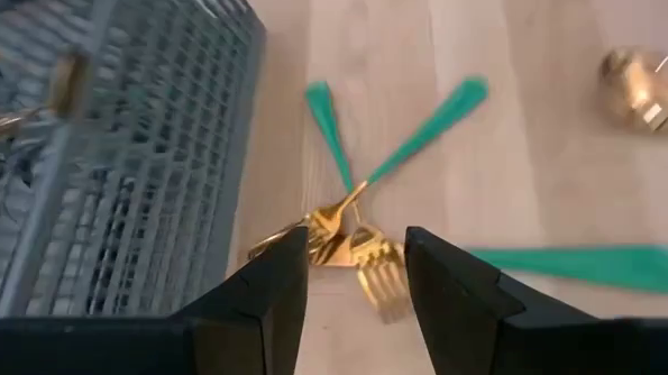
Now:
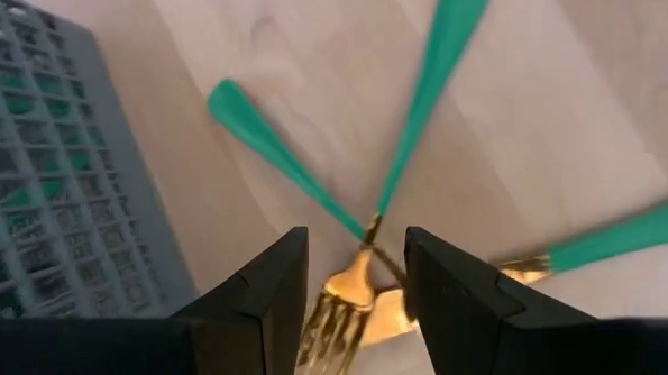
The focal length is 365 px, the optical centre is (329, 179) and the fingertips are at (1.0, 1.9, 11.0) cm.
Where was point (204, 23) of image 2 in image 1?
[329, 48]
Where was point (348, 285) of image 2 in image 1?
[328, 219]
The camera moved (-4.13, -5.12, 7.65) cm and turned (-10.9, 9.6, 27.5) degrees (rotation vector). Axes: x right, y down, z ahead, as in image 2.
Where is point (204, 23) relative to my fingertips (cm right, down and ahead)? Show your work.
Match in image 1: (329, 48)
Lens distortion: small
Corrected for the turn = (329, 48) rotated by (10.9, -9.6, -27.5) degrees = (180, -7)
Shift in y = -7 − 23 = -30 px
Pixels from centre = -7 − 179 = -186 px
Depth = (focal length × move down − pixels from centre × move ahead) ÷ shift = (365 × (-5.12) − (-186) × 7.65) ÷ (-30) = (-1868.8 − (-1422.9)) ÷ (-30) = -445.9 ÷ (-30) = 14.9 cm
Right of the camera = (x − centre x) × depth ÷ focal length = (204 − 329) × 14.9 ÷ 365 = -5.1 cm
Down from the camera = (y − centre y) × depth ÷ focal length = (23 − 179) × 14.9 ÷ 365 = -6.4 cm
Offset = (right, down, depth) − fingertips = (-5.1, -6.4, 14.9) − (1.0, 1.9, 11.0) = (-6.1, -8.3, 3.9) cm
Is that point where the fingertips would close? no
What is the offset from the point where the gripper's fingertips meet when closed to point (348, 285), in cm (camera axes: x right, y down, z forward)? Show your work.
Match in image 1: (328, 219)
Lens distortion: small
Corrected for the turn = (328, 219) rotated by (10.9, -9.6, -27.5) degrees = (271, 162)
Shift in y = 162 − 285 = -123 px
Pixels from centre = 162 − 179 = -17 px
Depth = (focal length × move down − pixels from centre × move ahead) ÷ shift = (365 × (-5.12) − (-17) × 7.65) ÷ (-123) = (-1868.8 − (-130.05)) ÷ (-123) = -1738.75 ÷ (-123) = 14.1 cm
Right of the camera = (x − centre x) × depth ÷ focal length = (348 − 329) × 14.1 ÷ 365 = 0.7 cm
Down from the camera = (y − centre y) × depth ÷ focal length = (285 − 179) × 14.1 ÷ 365 = 4.1 cm
Offset = (right, down, depth) − fingertips = (0.7, 4.1, 14.1) − (1.0, 1.9, 11.0) = (-0.3, 2.2, 3.1) cm
Is that point where the fingertips would close? no
